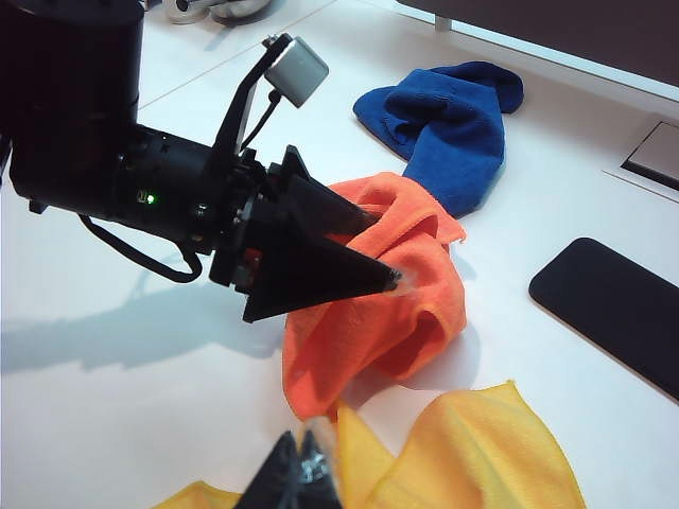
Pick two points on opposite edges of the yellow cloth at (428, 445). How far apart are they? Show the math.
Physical span ≈ 13.7 cm
Opposite edges: (337, 445), (558, 445)
Span in the image = 558 - 337 = 221 px
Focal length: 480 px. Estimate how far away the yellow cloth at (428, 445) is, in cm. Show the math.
Depth = focal length * physical span / span in the image = 480 * 13.7 / 221 = 29.8 cm
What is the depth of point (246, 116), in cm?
24.8
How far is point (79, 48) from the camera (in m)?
0.206
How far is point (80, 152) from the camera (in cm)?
23.6
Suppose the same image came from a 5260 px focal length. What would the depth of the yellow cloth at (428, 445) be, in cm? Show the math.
Depth = focal length * physical span / span in the image = 5260 * 13.7 / 221 = 326.1 cm
